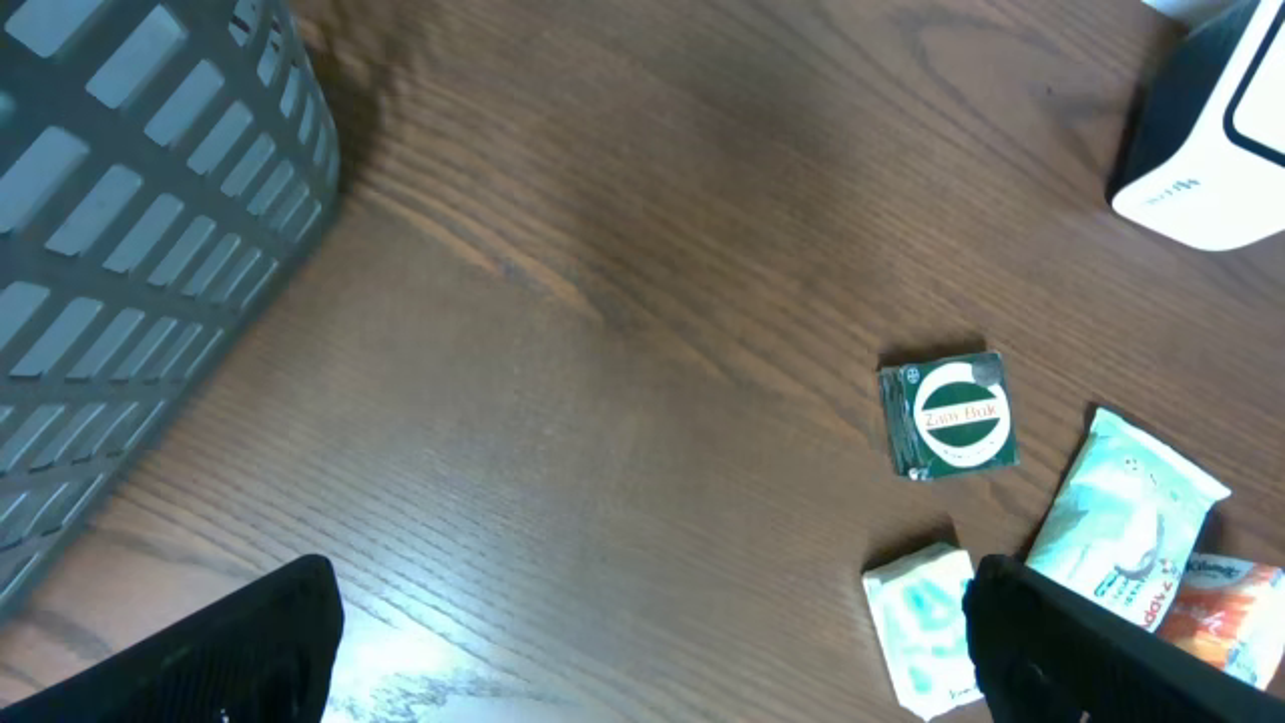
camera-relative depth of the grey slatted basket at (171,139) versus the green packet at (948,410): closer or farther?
closer
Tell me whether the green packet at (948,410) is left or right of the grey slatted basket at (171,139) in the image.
right
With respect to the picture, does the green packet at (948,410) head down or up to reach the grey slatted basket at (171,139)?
up
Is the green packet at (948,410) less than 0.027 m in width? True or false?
False
